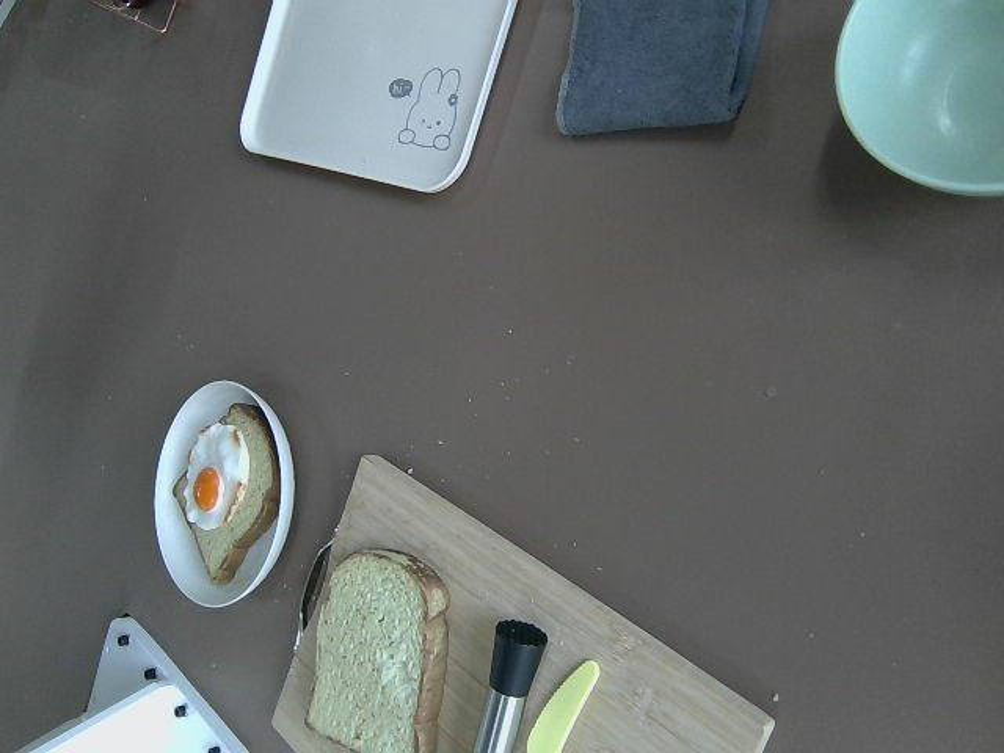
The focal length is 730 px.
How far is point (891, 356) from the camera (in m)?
0.362
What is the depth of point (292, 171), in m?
0.677
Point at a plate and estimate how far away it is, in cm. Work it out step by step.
Pixel: (210, 403)
Edge pixels: (216, 607), (232, 381)
Span in pixels = sqrt((232 - 216)^2 + (607 - 381)^2) = 227 px
True span: about 19.8 cm
Depth = focal length * true span / span in pixels = 730 * 19.8 / 227 = 63.7 cm
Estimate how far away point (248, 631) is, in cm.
63.8
